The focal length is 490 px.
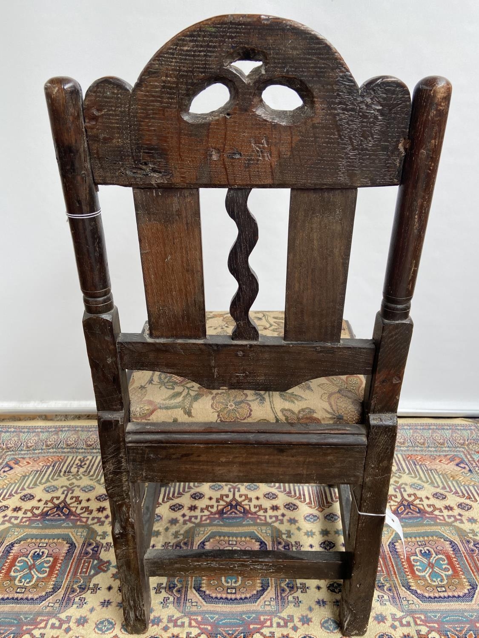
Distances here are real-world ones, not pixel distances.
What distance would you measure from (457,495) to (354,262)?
34.5 inches

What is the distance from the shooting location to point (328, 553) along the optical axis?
3.95 feet

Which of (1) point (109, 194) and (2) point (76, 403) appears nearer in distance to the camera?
(1) point (109, 194)

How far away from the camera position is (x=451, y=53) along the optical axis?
146cm

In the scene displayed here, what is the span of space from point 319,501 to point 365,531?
1.77 feet

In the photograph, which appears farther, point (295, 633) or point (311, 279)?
point (295, 633)

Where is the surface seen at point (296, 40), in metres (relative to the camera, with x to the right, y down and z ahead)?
(0.08, -0.39, 0.68)

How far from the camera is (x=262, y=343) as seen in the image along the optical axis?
91cm

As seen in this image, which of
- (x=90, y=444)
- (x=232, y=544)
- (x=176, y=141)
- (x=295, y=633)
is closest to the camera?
(x=176, y=141)

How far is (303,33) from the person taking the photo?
26.5 inches

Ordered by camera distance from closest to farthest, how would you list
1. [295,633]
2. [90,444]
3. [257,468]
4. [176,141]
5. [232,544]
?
[176,141], [257,468], [295,633], [232,544], [90,444]

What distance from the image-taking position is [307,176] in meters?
0.77

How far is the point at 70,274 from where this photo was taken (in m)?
1.81

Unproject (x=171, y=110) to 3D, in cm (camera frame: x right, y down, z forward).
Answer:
(-10, -31, 73)

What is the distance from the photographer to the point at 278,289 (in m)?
1.85

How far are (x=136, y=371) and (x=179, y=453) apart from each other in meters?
0.25

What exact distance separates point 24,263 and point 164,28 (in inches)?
37.2

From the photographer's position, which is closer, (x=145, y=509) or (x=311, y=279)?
(x=311, y=279)

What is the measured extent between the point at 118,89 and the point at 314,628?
131 centimetres

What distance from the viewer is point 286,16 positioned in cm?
143

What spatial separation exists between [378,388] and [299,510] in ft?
2.70

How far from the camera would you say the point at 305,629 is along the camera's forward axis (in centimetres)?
124

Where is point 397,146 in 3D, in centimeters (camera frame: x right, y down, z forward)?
(24, -27, 75)
